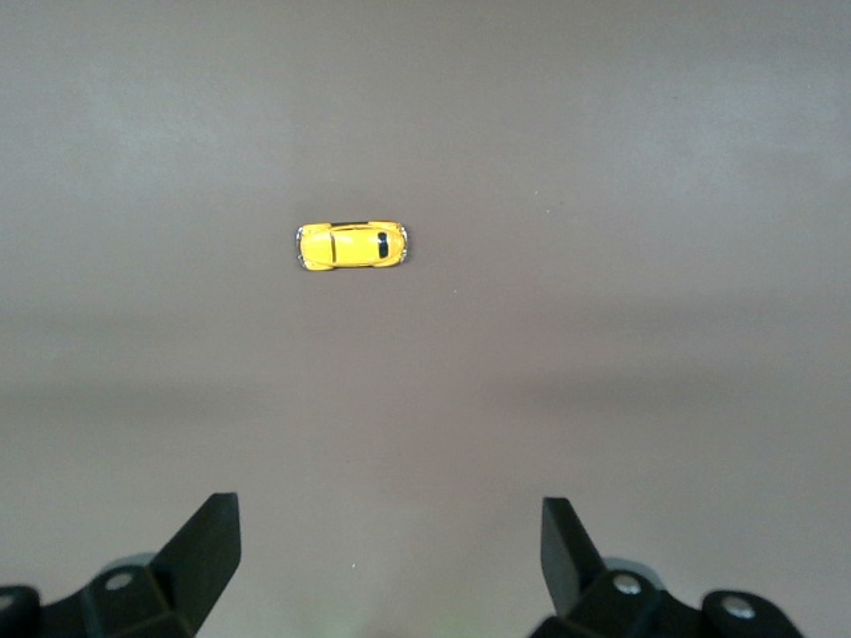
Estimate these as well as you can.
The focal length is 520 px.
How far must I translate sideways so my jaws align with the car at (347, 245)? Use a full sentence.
The arm's lateral step to align the jaws with the car at (347, 245) is 6.6 cm left.

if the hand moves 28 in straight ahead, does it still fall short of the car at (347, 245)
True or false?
false

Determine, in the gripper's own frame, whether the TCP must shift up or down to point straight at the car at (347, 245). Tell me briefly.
It's up.

